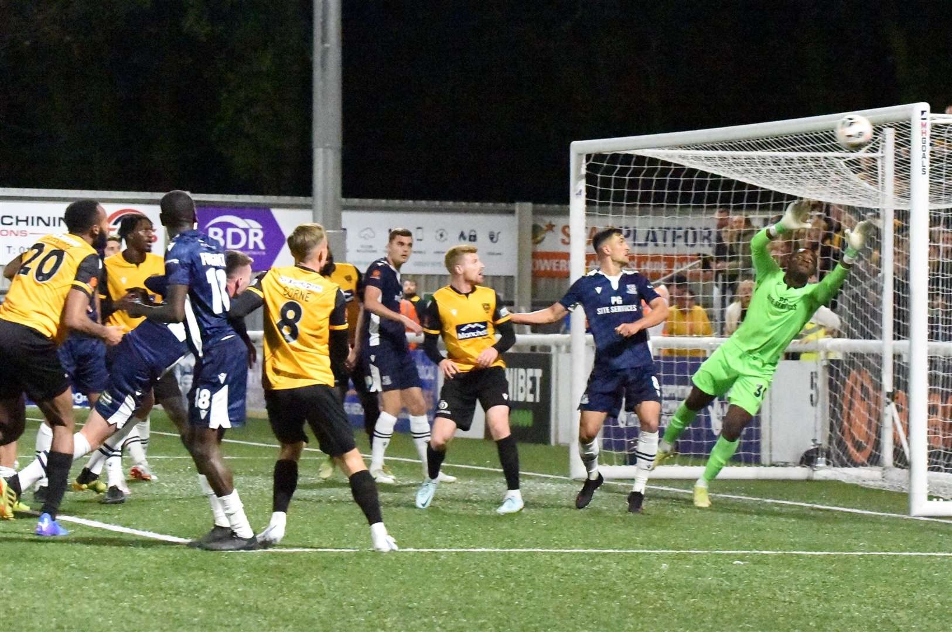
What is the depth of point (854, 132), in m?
19.781
